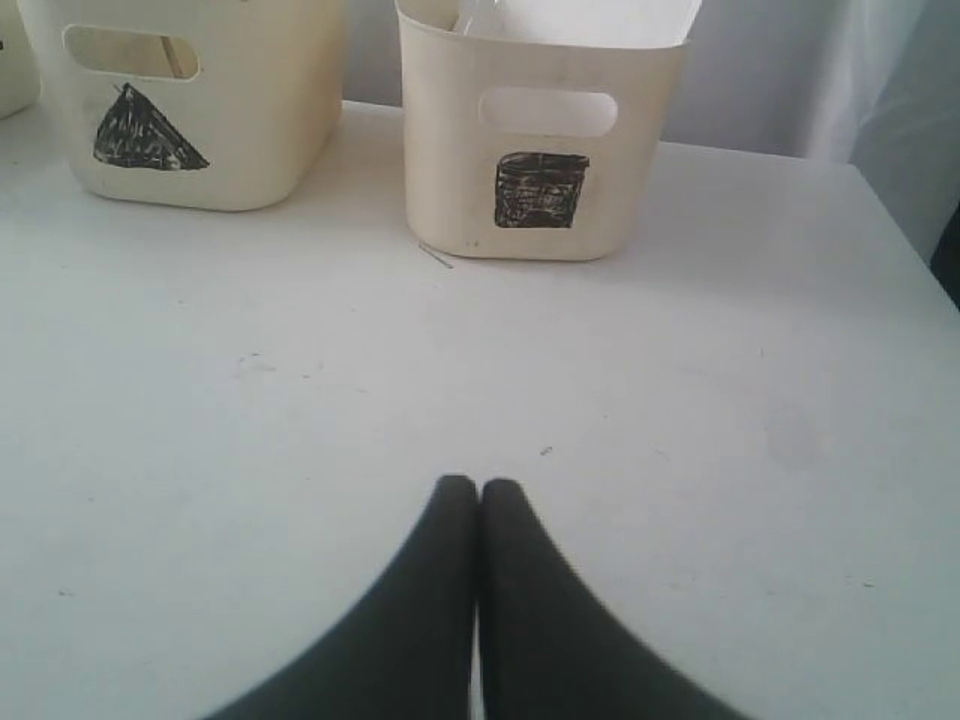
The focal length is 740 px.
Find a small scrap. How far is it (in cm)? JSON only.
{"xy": [437, 258], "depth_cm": 50.5}
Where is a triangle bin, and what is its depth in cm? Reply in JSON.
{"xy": [195, 107], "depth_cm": 48.2}
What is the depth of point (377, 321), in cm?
44.3
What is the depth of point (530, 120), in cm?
43.8
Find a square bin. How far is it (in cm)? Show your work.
Position in the image: (542, 149)
Edges: (404, 130), (660, 130)
Span in pixels = 660 - 404 = 256 px
Real span ≈ 15.9 cm
Distance from the camera = focal length * real span / span in pixels = 740 * 15.9 / 256 = 46.0 cm
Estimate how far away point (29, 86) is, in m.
0.658
